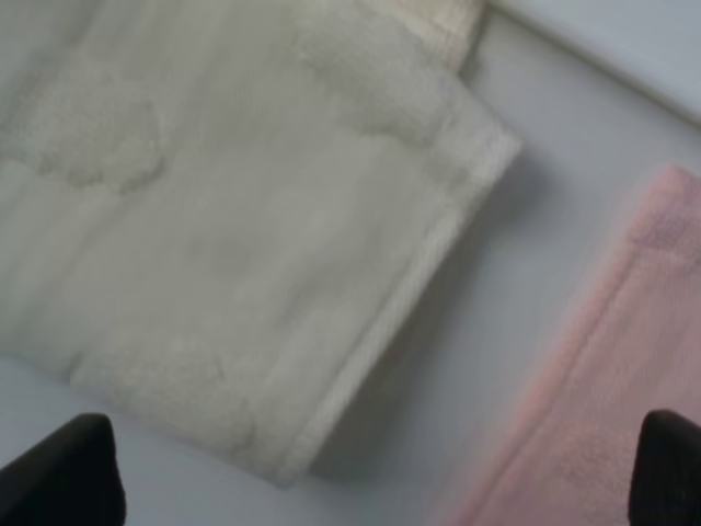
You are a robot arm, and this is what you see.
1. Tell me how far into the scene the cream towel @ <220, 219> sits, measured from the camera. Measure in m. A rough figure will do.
approximately 0.17 m
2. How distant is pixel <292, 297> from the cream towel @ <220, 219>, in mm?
approximately 27 mm
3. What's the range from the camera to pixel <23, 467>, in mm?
approximately 93 mm
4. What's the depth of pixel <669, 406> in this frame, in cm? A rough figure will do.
approximately 17 cm
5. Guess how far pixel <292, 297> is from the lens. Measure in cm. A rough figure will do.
approximately 17 cm
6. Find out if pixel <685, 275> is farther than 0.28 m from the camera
no
